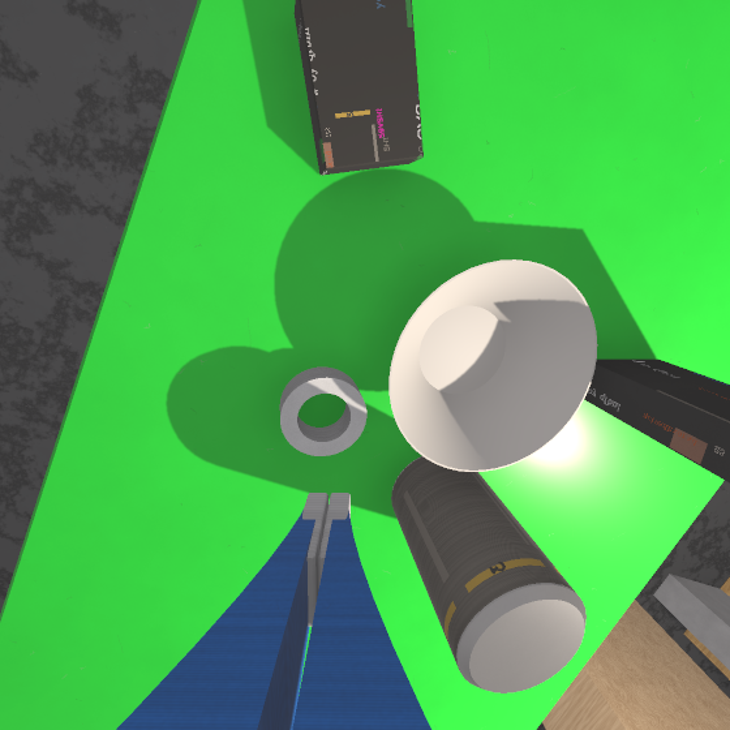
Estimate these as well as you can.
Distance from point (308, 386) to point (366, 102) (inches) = 5.7
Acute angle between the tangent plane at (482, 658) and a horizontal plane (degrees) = 0
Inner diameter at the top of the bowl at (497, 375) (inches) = 4.6
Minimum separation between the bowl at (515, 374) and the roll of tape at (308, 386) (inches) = 1.1
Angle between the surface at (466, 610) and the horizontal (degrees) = 90
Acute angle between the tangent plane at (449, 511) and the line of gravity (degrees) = 0
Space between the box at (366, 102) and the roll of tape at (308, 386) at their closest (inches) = 4.2
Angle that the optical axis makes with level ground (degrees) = 68
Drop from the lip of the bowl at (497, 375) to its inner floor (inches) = 1.7
